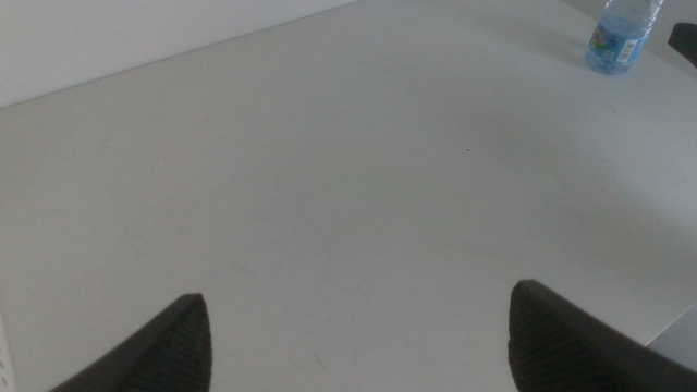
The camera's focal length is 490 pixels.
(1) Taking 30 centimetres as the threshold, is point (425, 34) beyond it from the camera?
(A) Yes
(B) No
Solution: (A)
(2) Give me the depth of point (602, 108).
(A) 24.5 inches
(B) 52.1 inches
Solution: (A)
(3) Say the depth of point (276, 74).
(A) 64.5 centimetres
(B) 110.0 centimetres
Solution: (A)
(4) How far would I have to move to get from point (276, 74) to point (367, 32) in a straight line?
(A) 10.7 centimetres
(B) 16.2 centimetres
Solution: (B)
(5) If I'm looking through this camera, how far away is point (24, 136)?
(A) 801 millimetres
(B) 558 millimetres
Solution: (B)
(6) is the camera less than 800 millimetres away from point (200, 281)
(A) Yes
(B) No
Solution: (A)
